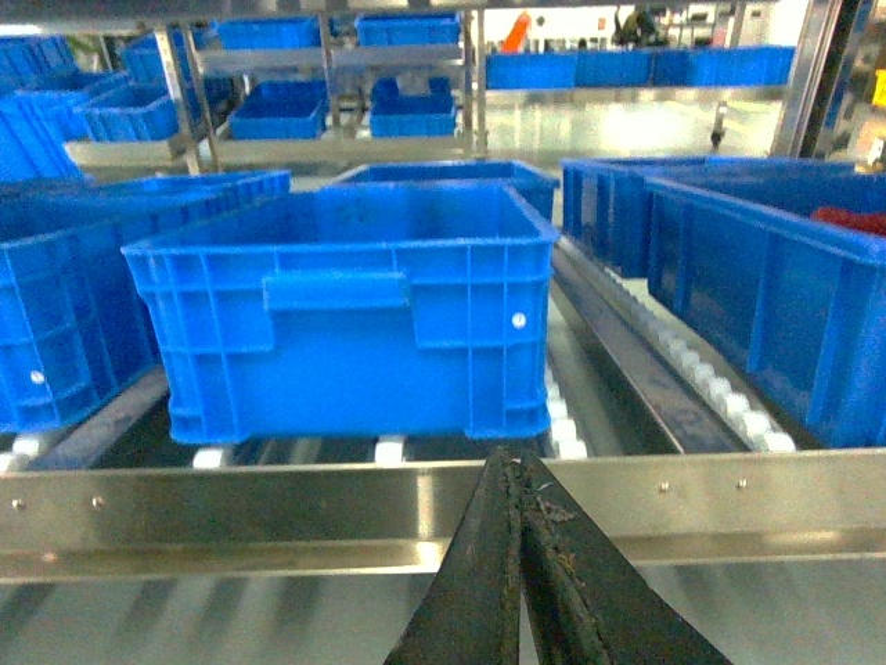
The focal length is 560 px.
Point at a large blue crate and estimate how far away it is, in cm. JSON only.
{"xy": [349, 311], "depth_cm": 40.3}
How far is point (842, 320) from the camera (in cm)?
40.7
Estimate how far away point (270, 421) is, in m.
0.451
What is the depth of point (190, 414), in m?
0.443
